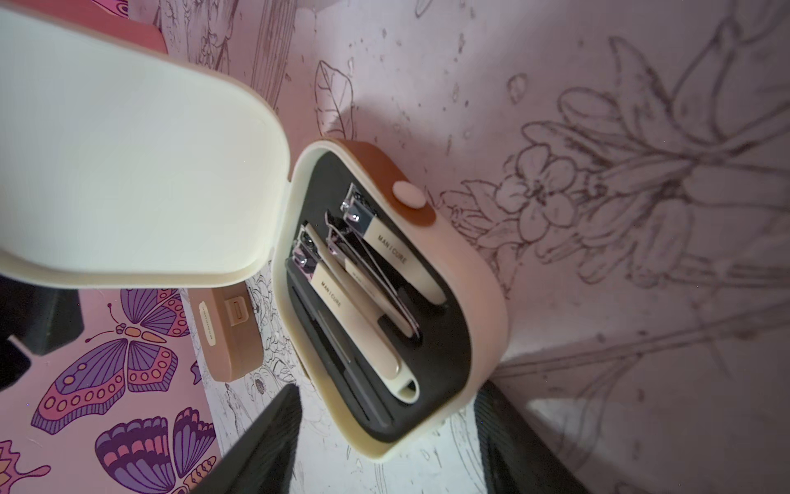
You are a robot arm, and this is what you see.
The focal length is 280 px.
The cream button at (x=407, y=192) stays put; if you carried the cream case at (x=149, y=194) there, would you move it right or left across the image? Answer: Right
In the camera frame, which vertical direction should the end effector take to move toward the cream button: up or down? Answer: Up
